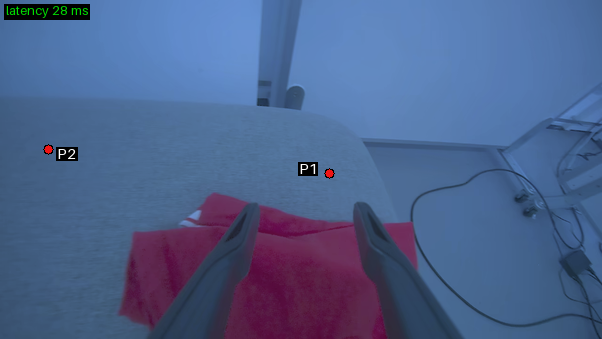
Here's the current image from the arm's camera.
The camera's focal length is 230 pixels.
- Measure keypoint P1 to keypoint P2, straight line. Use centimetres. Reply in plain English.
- The distance from keypoint P1 to keypoint P2 is 31.6 cm.
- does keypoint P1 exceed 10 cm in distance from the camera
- Yes.
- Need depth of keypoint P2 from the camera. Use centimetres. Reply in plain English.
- In this image, the depth of keypoint P2 is roughly 23.3 cm.
